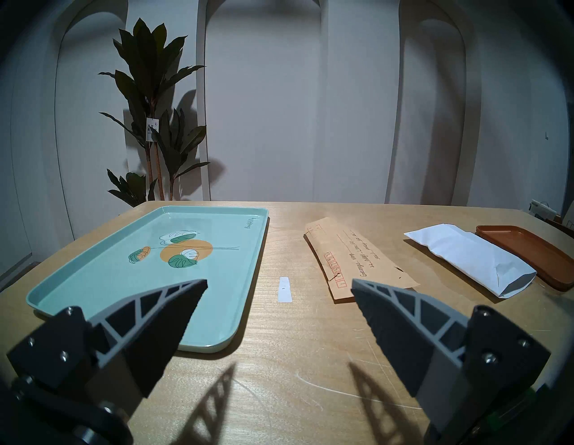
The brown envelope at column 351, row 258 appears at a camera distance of 26 centimeters.
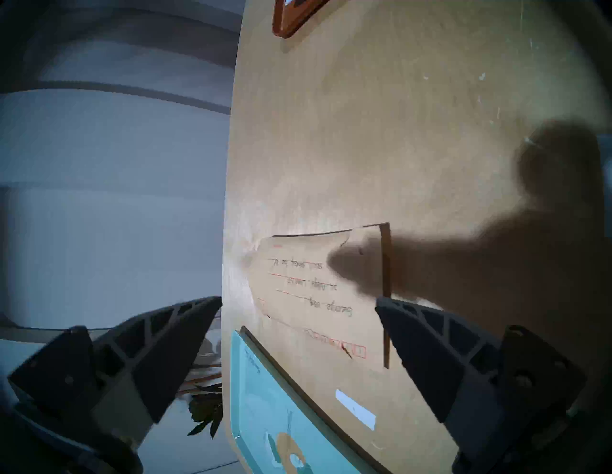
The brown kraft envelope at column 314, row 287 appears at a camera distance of 18 centimeters.
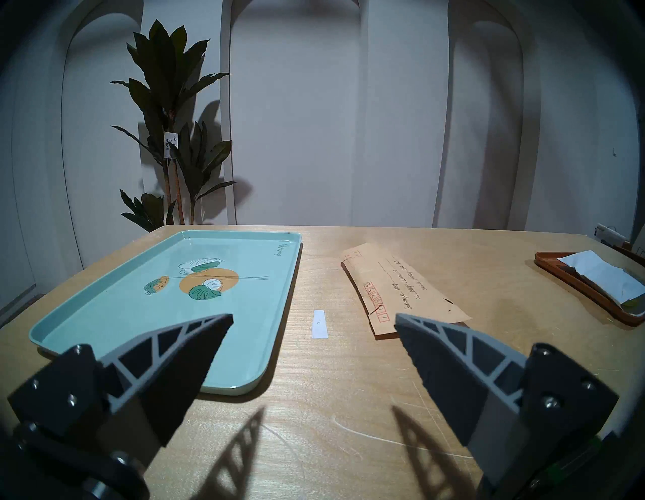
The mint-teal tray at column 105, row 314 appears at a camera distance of 23 centimeters.
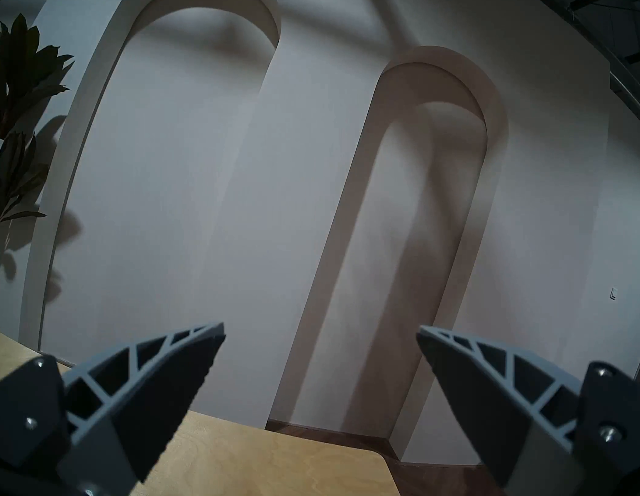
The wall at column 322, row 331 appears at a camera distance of 159 centimeters.
